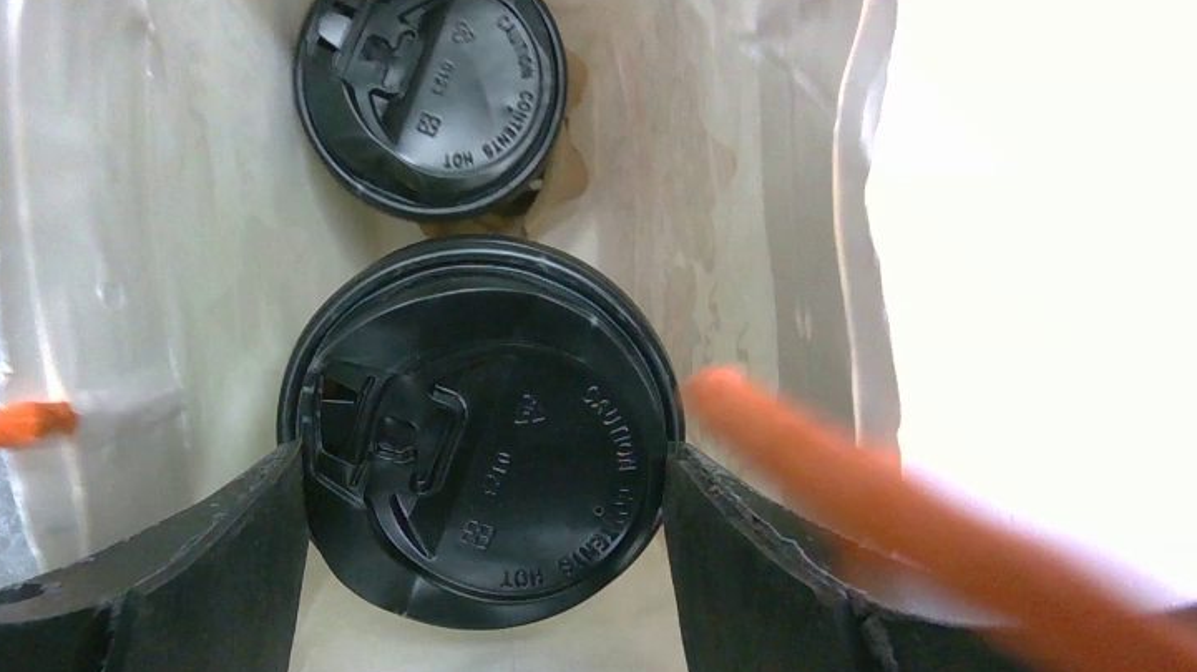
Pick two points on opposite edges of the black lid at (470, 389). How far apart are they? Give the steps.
True size ~ 8.2 cm
Edges: (421, 244), (547, 616)
Size in pixels = sqrt((547 - 421)**2 + (616 - 244)**2) = 393 px
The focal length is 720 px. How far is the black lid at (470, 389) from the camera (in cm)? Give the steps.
Depth = focal length * true size / size in pixels = 720 * 8.2 / 393 = 15.0 cm
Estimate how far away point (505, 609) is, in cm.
15.3
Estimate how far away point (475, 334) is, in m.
0.14
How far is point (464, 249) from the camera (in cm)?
14.2
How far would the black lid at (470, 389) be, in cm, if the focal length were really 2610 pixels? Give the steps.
Depth = focal length * true size / size in pixels = 2610 * 8.2 / 393 = 54.5 cm
